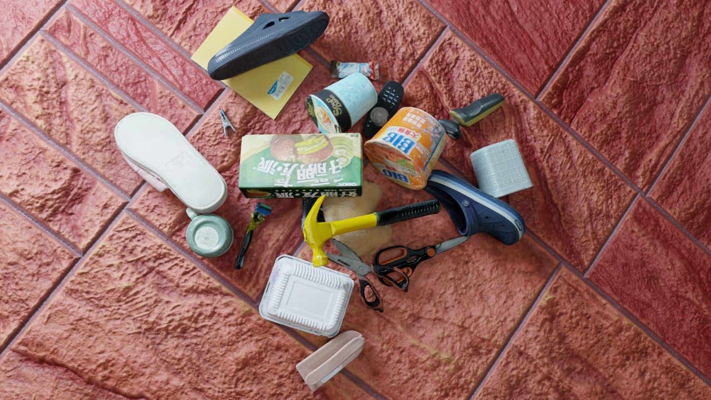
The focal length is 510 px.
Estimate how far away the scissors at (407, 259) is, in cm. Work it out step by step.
Edges: (403, 291), (469, 236)
Actual size across the line of sight ≈ 18.4 cm
Size in pixels = √((469 − 403)² + (291 − 236)²) = 86 px
Depth = focal length × actual size ÷ size in pixels = 510 × 18.4 ÷ 86 = 109.1 cm
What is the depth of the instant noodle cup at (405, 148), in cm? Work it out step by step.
Edges: (430, 114), (386, 176)
Actual size across the line of sight ≈ 15.6 cm
Size in pixels = √((430 − 386)² + (176 − 114)²) = 76 px
Depth = focal length × actual size ÷ size in pixels = 510 × 15.6 ÷ 76 = 104.7 cm
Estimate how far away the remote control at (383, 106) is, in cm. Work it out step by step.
Edges: (397, 82), (368, 138)
Actual size across the line of sight ≈ 13.6 cm
Size in pixels = √((397 − 368)² + (138 − 82)²) = 63 px
Depth = focal length × actual size ÷ size in pixels = 510 × 13.6 ÷ 63 = 110.1 cm
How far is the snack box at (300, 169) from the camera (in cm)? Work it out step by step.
Edges: (239, 166), (362, 165)
Actual size across the line of sight ≈ 24.2 cm
Size in pixels = √((362 − 239)² + (166 − 165)²) = 123 px
Depth = focal length × actual size ÷ size in pixels = 510 × 24.2 ÷ 123 = 100.3 cm
